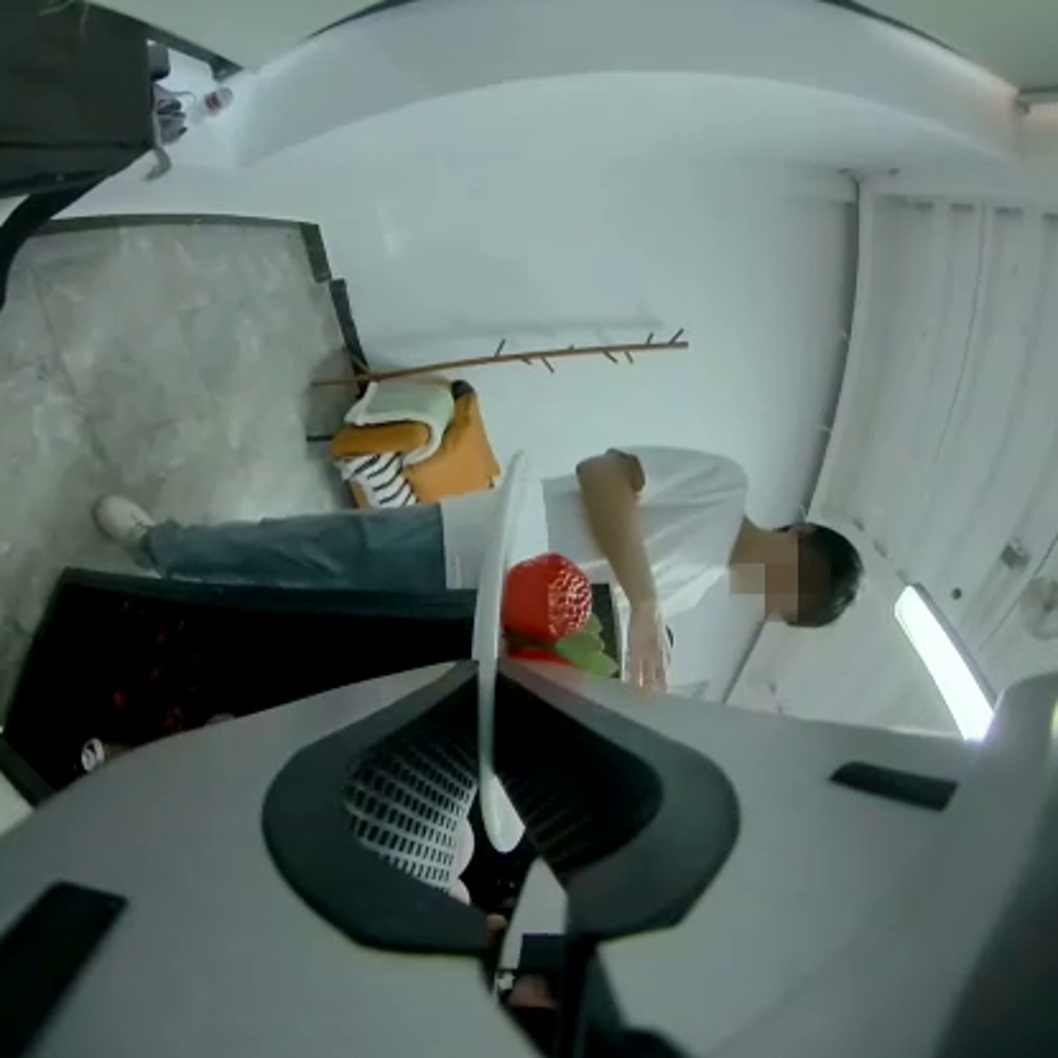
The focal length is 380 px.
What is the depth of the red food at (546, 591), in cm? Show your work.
Real size ≈ 3.0 cm
Endpoints: (546, 554), (546, 641)
Size in pixels = 641 − 554 = 87 px
Distance from the camera = focal length × real size / size in pixels = 380 × 3.0 / 87 = 13.1 cm
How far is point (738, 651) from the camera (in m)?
2.59
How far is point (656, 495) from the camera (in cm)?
62.1
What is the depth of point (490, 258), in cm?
157.2
